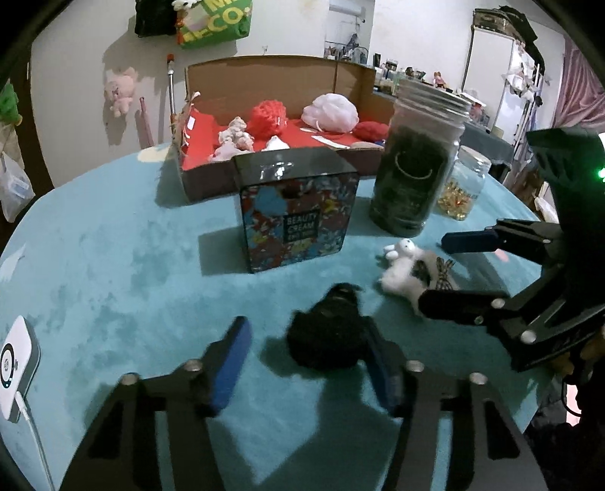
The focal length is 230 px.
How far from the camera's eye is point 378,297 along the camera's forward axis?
0.14 m

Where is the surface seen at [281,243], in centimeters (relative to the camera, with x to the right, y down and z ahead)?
(-1.3, -1.1, 13.9)

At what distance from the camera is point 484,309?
8.8 cm

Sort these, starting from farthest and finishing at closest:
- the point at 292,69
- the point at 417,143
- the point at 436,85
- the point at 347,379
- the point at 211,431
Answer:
the point at 436,85
the point at 292,69
the point at 417,143
the point at 347,379
the point at 211,431

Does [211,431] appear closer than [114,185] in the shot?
Yes

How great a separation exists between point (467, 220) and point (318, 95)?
359 millimetres

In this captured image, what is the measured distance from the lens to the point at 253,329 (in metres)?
0.12

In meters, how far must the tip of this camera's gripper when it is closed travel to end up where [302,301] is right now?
0.01

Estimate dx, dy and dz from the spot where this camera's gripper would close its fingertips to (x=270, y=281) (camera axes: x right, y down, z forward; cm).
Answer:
(-2.0, -2.3, 1.5)

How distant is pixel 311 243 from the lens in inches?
5.86

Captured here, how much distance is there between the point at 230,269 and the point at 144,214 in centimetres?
12.3

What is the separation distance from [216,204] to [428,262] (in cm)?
18.3

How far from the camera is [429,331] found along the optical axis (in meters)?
0.13

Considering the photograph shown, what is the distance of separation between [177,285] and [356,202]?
0.17 m

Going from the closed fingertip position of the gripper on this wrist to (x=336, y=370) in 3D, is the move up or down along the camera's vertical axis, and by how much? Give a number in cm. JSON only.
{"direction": "down", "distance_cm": 2.1}

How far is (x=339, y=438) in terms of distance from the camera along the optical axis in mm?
86

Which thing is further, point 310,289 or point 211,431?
point 310,289

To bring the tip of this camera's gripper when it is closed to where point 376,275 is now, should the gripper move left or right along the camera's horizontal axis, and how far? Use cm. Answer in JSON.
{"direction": "right", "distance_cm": 5.1}

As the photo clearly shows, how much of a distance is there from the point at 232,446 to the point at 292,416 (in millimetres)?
34

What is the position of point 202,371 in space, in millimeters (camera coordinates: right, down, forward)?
(-36, 39, 70)

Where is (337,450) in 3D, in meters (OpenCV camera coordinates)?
(0.016, 0.088, 0.082)

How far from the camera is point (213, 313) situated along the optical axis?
0.13 meters

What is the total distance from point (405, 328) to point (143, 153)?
1.454 ft

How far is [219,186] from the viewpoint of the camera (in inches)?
7.71

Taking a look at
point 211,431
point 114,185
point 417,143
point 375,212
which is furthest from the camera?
point 114,185

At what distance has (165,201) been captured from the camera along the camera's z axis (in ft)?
0.65

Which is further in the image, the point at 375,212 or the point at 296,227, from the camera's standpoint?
the point at 375,212
